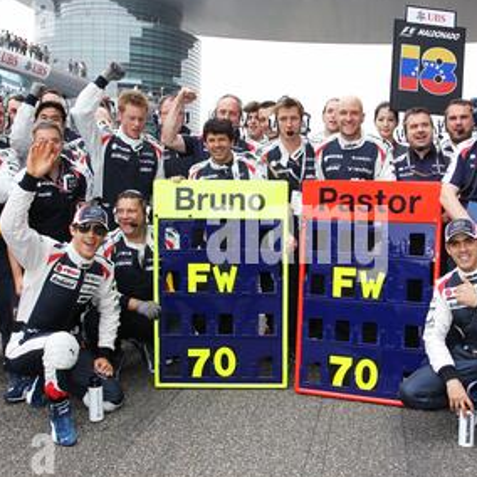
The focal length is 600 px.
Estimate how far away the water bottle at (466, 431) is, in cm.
335.7
